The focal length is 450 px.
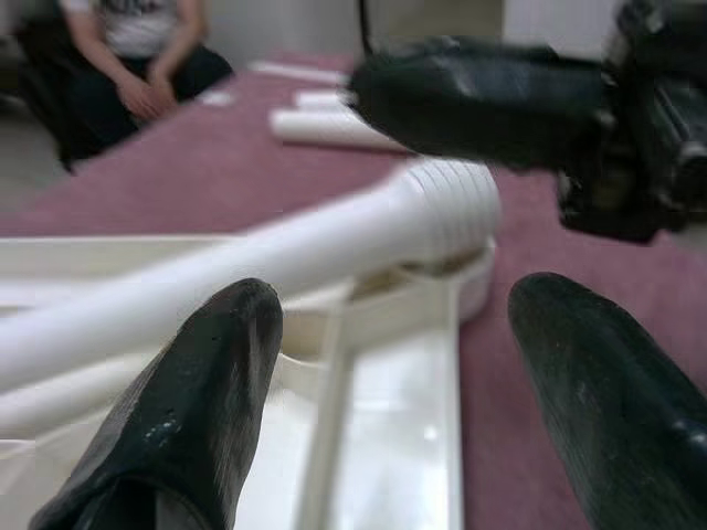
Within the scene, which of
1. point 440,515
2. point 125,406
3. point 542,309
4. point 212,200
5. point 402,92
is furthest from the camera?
point 212,200

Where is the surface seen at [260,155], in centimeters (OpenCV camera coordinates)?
(-9.1, -10.3, 41.8)

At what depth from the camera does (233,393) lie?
6.9 cm

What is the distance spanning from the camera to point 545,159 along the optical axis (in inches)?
4.81

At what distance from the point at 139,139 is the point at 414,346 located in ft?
1.234

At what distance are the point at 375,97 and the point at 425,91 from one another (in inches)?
0.51

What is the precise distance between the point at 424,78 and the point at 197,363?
8.6 centimetres

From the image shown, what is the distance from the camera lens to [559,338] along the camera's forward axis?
0.259 ft

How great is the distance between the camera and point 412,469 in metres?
0.182

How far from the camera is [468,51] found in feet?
0.373

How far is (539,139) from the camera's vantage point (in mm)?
117

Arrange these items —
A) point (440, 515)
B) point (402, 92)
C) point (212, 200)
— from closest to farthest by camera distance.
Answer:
point (402, 92)
point (440, 515)
point (212, 200)

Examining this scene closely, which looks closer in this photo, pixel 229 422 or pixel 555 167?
pixel 229 422

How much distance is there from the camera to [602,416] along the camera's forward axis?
6.6cm

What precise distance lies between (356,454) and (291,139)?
0.309m

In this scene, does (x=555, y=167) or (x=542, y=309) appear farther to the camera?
(x=555, y=167)

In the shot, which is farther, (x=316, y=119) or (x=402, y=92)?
(x=316, y=119)

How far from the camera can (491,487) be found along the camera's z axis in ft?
0.578

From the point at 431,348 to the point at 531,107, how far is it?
0.135 m

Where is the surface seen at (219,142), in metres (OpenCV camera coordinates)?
(-0.137, -0.121, 0.444)

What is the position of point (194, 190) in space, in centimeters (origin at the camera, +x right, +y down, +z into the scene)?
(-13.7, -6.3, 37.6)

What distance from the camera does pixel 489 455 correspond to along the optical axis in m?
0.185

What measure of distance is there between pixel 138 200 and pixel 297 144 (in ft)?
0.484
